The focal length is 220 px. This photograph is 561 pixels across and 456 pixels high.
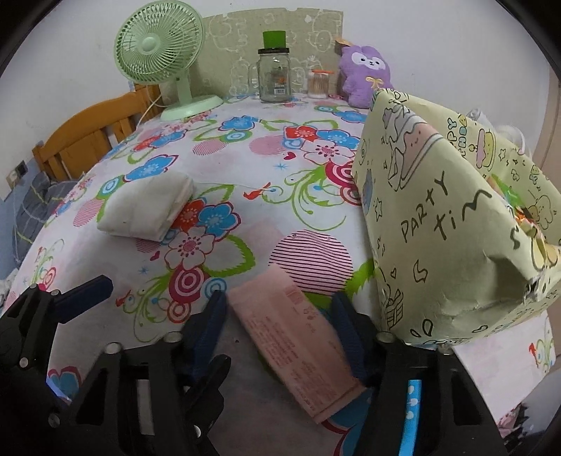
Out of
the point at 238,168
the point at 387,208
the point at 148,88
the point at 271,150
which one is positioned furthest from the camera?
the point at 148,88

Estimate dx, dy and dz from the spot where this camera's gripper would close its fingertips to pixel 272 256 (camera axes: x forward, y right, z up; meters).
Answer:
(0.020, -0.005, 0.025)

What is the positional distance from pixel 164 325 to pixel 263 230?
0.099 m

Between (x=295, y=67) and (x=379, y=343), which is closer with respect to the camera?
(x=379, y=343)

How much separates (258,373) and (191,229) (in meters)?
0.124

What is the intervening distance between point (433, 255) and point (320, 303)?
0.078 m

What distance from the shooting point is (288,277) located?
130 mm

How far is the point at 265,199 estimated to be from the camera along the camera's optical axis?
0.189 m

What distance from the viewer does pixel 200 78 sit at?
48.4 cm

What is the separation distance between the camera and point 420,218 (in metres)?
0.071

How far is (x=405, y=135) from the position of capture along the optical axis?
7.9cm

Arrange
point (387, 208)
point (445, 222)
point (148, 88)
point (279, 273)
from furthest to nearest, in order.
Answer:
point (148, 88)
point (279, 273)
point (387, 208)
point (445, 222)

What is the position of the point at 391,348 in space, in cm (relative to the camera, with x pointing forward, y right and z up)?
(6.9, 4.4, -4.3)

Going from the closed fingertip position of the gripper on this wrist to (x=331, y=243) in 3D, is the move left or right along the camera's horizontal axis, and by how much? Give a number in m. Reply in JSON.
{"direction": "right", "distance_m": 0.037}

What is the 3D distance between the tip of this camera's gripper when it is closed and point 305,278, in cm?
2.2

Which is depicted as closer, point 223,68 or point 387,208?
point 387,208

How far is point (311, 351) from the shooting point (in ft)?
0.330

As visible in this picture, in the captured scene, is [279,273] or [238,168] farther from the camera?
[238,168]

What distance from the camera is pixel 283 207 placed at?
0.182 meters

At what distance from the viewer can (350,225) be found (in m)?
0.165

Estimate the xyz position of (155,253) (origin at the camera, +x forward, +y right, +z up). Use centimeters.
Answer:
(15.5, -10.0, -1.0)

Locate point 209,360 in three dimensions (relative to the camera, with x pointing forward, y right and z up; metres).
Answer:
(0.078, -0.029, -0.051)

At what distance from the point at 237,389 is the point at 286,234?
4.41 inches

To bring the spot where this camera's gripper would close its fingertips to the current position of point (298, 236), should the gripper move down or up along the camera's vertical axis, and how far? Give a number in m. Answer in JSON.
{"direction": "up", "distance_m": 0.039}

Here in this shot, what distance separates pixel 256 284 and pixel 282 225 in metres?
0.057

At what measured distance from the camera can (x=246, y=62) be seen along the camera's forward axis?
17.88 inches

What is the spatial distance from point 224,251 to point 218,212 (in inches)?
1.76
